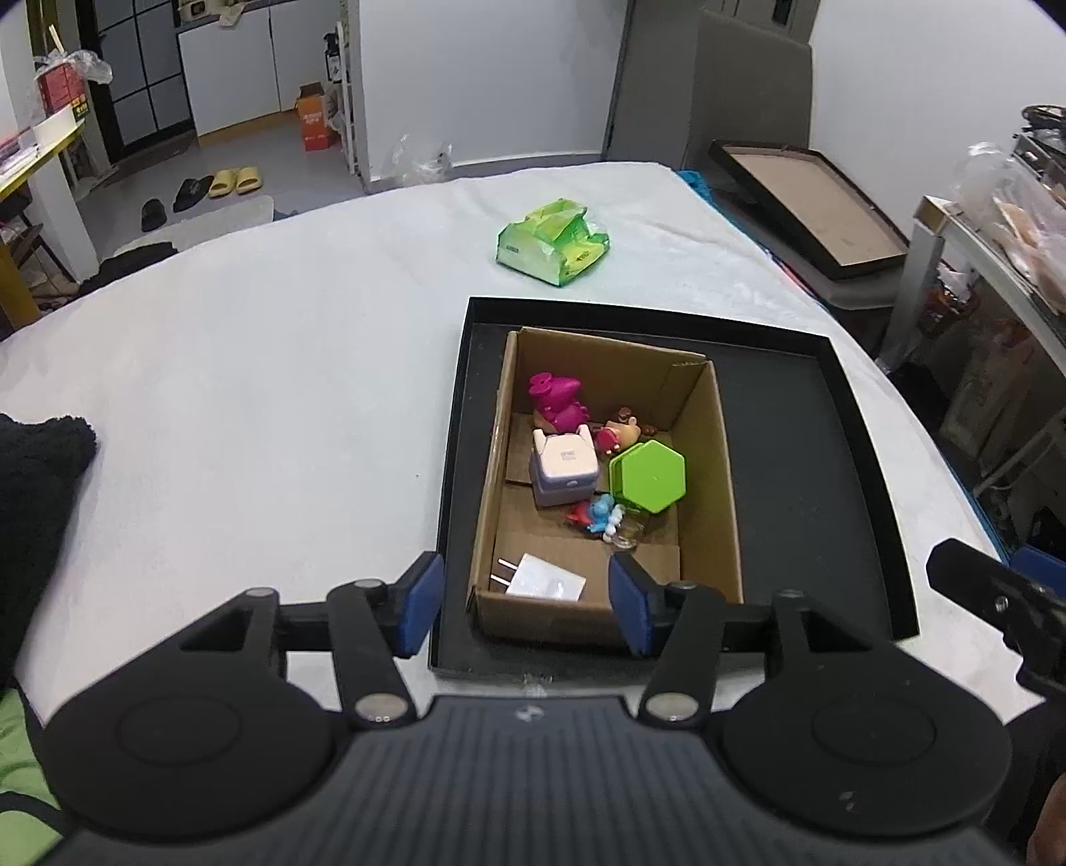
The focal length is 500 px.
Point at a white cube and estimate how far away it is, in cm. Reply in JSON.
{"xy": [563, 466], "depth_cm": 34.2}
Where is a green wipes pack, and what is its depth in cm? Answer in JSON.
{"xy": [553, 240], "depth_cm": 56.2}
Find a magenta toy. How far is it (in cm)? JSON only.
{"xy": [556, 400], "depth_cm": 36.5}
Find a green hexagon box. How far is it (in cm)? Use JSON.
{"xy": [649, 477], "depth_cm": 33.7}
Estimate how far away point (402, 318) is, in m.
0.506
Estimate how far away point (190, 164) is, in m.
1.717
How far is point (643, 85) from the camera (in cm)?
134.7
